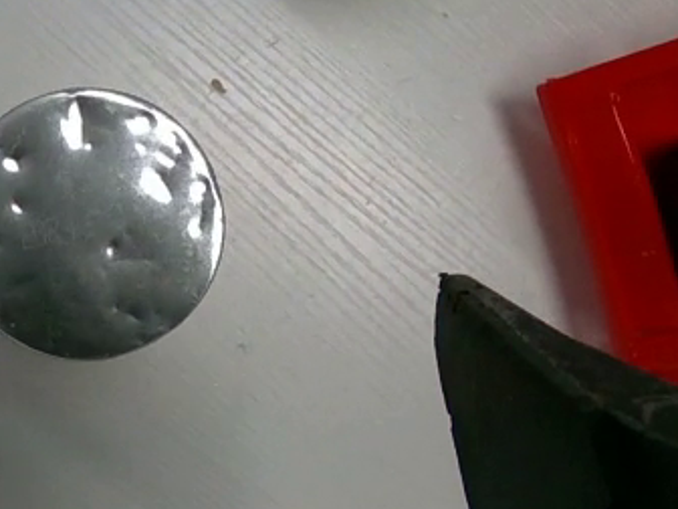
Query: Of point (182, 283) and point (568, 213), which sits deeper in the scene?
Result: point (568, 213)
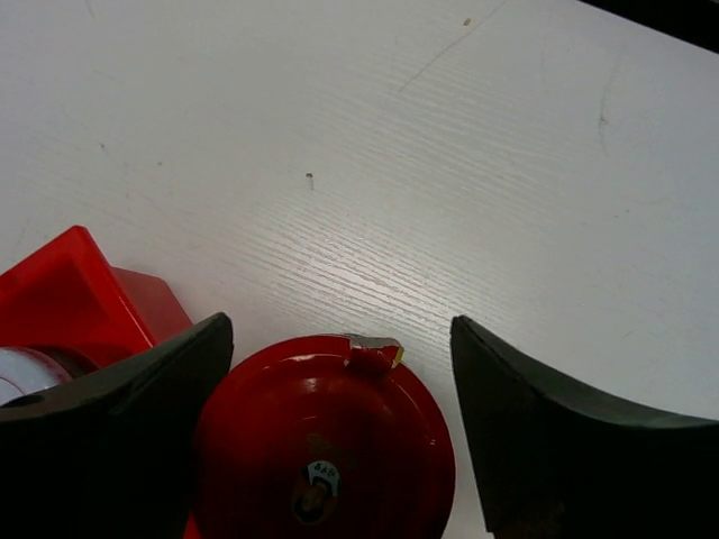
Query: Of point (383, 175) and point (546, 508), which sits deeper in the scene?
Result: point (383, 175)
